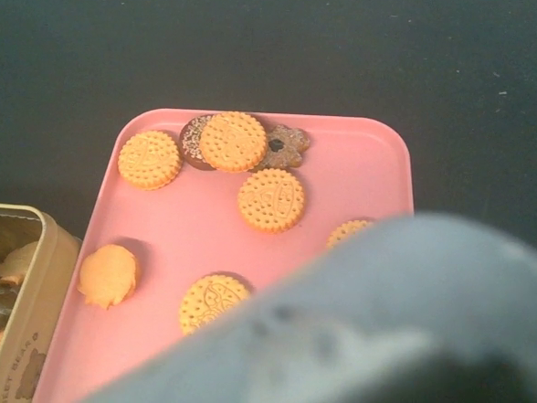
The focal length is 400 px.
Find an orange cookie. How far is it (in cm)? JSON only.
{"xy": [232, 140], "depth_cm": 27.9}
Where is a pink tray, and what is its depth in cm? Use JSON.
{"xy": [179, 225], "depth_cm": 28.0}
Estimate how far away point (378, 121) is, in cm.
31.1
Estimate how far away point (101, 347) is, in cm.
24.5
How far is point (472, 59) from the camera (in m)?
0.333
